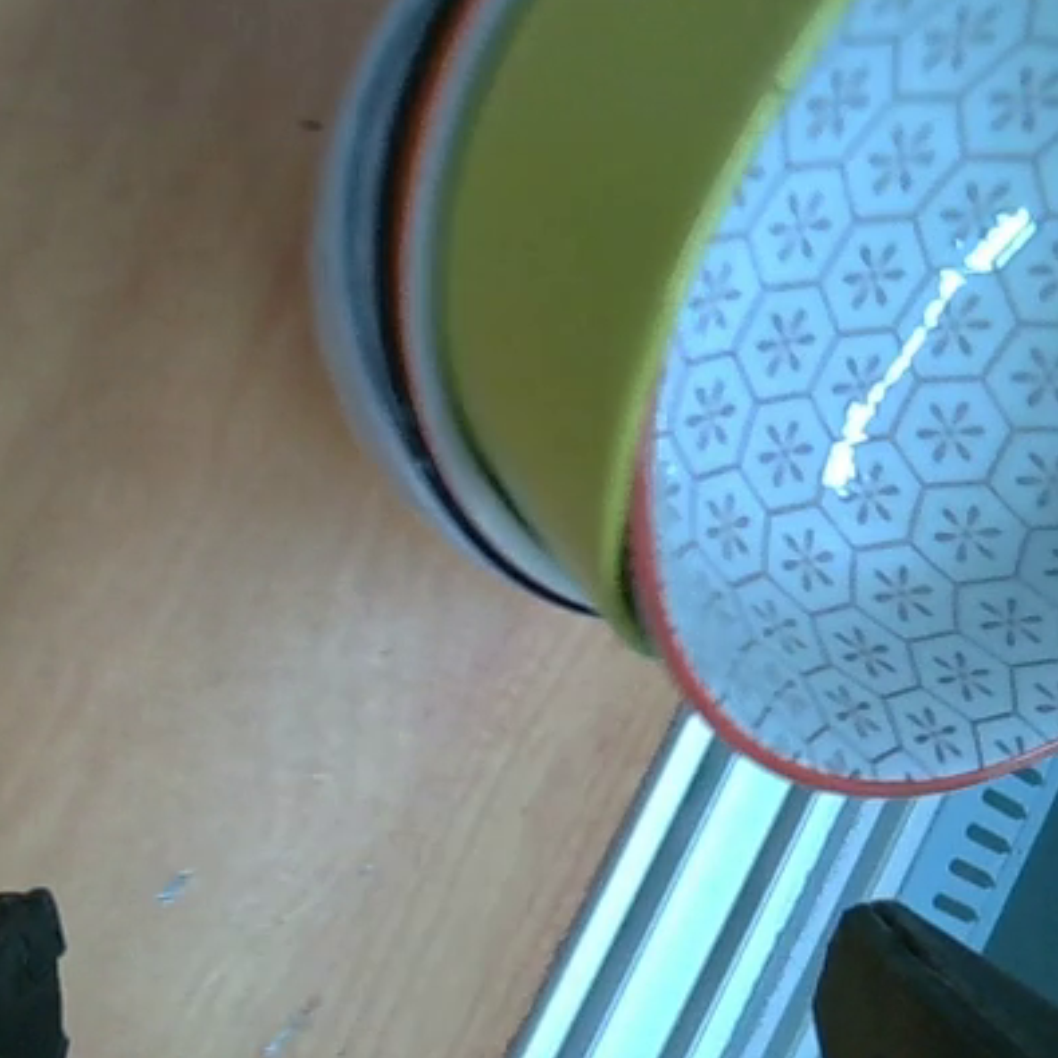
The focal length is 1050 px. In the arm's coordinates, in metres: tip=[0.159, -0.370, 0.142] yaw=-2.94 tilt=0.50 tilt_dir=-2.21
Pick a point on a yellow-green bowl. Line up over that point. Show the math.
Yellow-green bowl: pixel (646, 62)
Spot straight below the gripper: (202, 669)
Offset right in the picture ≈ 0.023 m
Offset up in the picture ≈ 0.083 m
Picture right, in the arm's axes = (cos(yaw), sin(yaw)) = (cos(-2.94), sin(-2.94)) = (-0.980, -0.200)
Picture up, in the arm's axes = (-sin(yaw), cos(yaw)) = (0.200, -0.980)
Move = offset right · picture right + offset up · picture up = 0.023 · (-0.980, -0.200) + 0.083 · (0.200, -0.980) = (-0.006, -0.086) m
Target = tip + move = (0.159, -0.370) + (-0.006, -0.086) = (0.153, -0.456) m
Length of the move = √((-0.006)² + (-0.086)²) = 0.086 m
Already lined up (within 0.02 m)? 0.086 ≥ 0.02, so no
